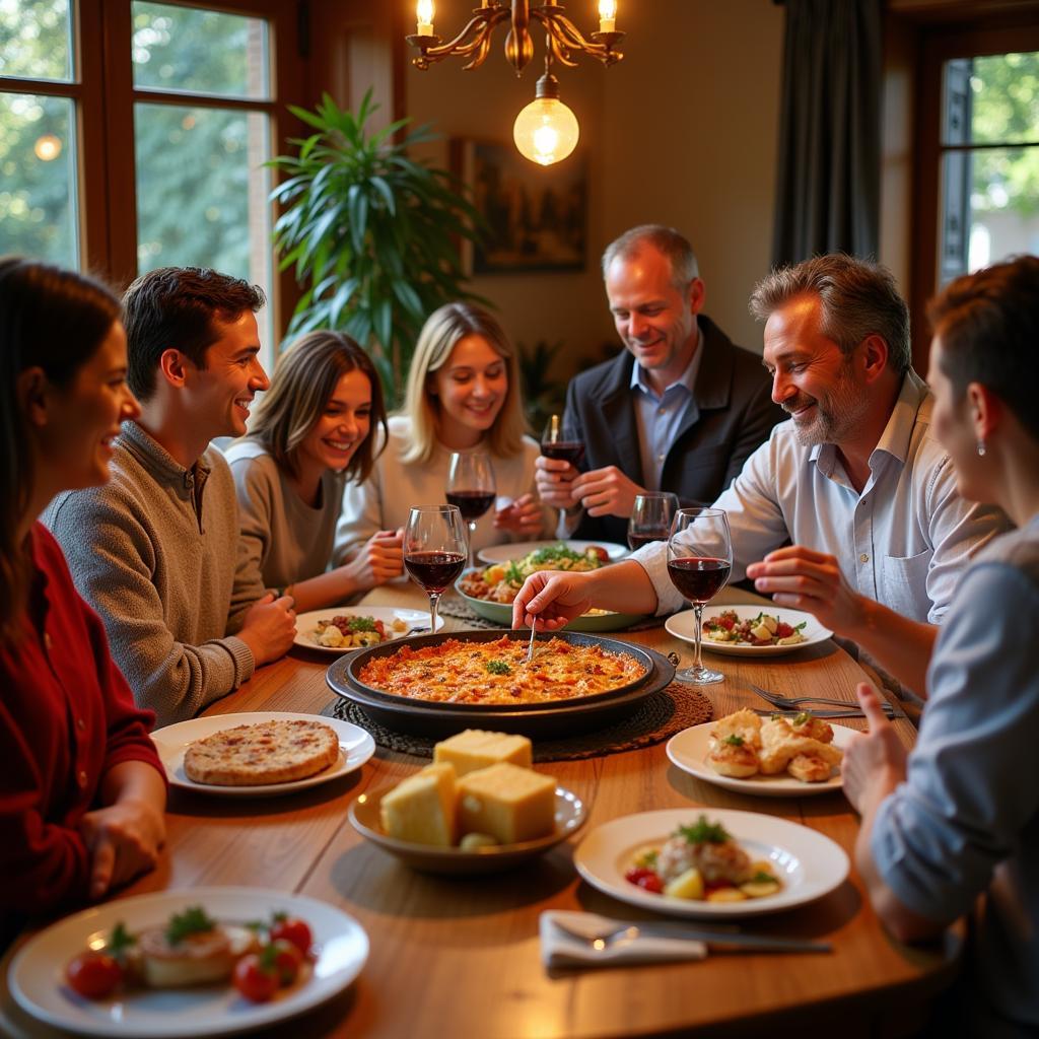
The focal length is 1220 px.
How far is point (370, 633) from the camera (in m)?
2.533
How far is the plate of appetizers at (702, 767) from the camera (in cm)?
163.6
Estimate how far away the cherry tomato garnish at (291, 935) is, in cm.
116.9
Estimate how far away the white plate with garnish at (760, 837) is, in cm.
137.8
